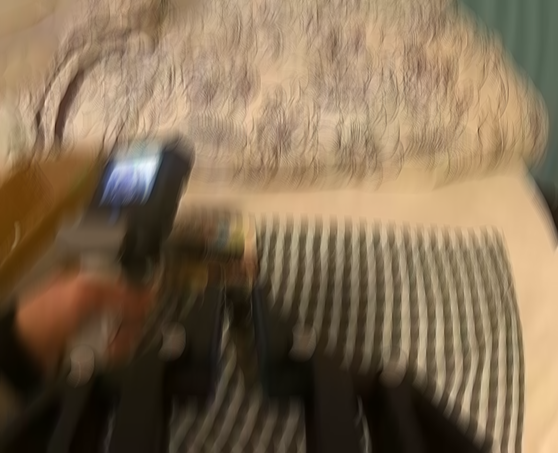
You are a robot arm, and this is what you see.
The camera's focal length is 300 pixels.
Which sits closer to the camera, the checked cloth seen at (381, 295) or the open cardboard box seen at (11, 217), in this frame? The checked cloth.
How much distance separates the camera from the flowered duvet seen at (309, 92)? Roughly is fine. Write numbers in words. Seventeen inches.
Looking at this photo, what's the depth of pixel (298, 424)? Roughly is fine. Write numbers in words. Nine inches.
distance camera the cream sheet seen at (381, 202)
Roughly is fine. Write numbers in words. Sixteen inches.
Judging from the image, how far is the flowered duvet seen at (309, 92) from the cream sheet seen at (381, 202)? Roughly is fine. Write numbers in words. Eight inches.
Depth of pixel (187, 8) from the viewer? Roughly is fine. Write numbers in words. Thirty-six inches.
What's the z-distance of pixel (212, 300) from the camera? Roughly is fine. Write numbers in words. Four inches.
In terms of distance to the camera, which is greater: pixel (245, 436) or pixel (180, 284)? Pixel (180, 284).
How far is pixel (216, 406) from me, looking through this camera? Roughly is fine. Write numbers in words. Nine inches.
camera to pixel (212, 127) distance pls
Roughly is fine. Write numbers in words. Seventeen inches.
